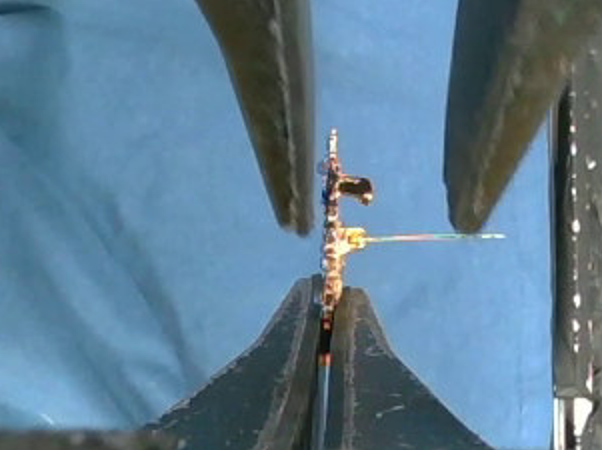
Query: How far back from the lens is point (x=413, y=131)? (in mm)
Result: about 353 millimetres
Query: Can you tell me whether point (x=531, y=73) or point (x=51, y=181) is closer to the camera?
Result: point (x=531, y=73)
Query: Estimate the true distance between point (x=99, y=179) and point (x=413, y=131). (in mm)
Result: about 138 millimetres
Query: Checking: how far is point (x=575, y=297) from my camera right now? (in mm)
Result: about 390 millimetres
